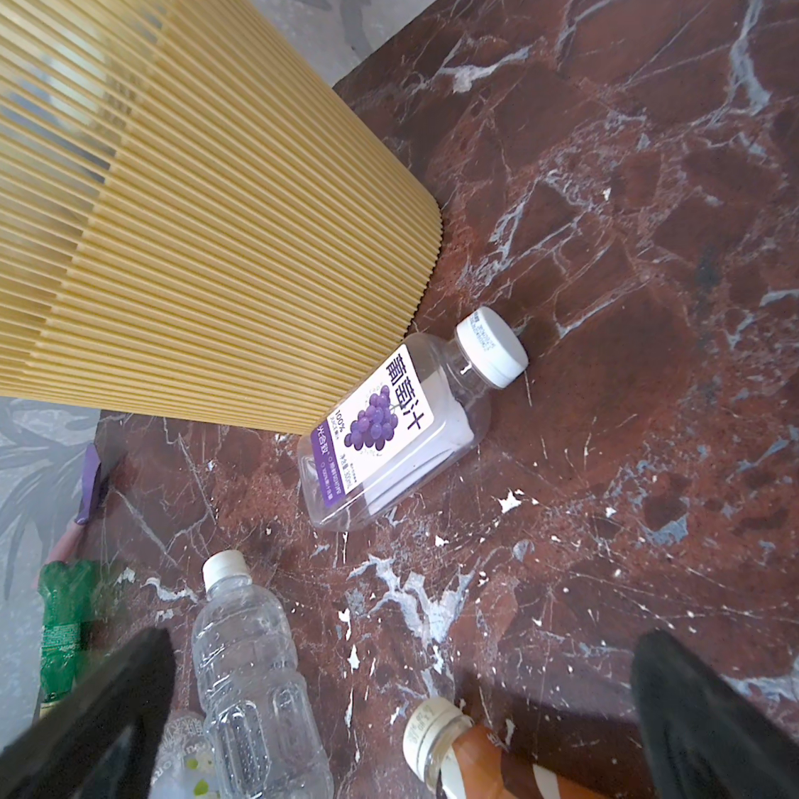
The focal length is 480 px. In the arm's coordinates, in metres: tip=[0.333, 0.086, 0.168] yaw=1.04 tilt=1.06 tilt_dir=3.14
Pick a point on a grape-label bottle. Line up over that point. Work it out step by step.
Grape-label bottle: at (410, 421)
Spot straight below the gripper: (638, 613)
Error right in the picture ~ -0.089 m
Error up in the picture ~ 0.088 m
Picture right, in the arm's axes = (cos(yaw), sin(yaw)) = (cos(1.04), sin(1.04)) = (0.506, 0.862)
Picture up, in the arm's axes = (-sin(yaw), cos(yaw)) = (-0.862, 0.506)
Move = error right * picture right + error up * picture up = -0.089 * (0.506, 0.862) + 0.088 * (-0.862, 0.506) = (-0.121, -0.032) m
New position = tip + move = (0.333, 0.086) + (-0.121, -0.032) = (0.212, 0.054) m
Distance to move = sqrt((-0.121)**2 + (-0.032)**2) = 0.125 m
Lined up before the move (within 0.02 m)? 0.125 >= 0.02, so no
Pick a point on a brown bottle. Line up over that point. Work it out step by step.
Brown bottle: at (453, 753)
Spot straight below the gripper: (638, 613)
Error right in the picture ~ -0.078 m
Error up in the picture ~ -0.054 m
Picture right, in the arm's axes = (cos(yaw), sin(yaw)) = (cos(1.04), sin(1.04)) = (0.506, 0.862)
Picture up, in the arm's axes = (-sin(yaw), cos(yaw)) = (-0.862, 0.506)
Move = error right * picture right + error up * picture up = -0.078 * (0.506, 0.862) + (-0.054) * (-0.862, 0.506) = (0.007, -0.095) m
New position = tip + move = (0.333, 0.086) + (0.007, -0.095) = (0.340, -0.009) m
Distance to move = sqrt(0.007**2 + (-0.095)**2) = 0.095 m
Lined up before the move (within 0.02 m)? 0.095 >= 0.02, so no
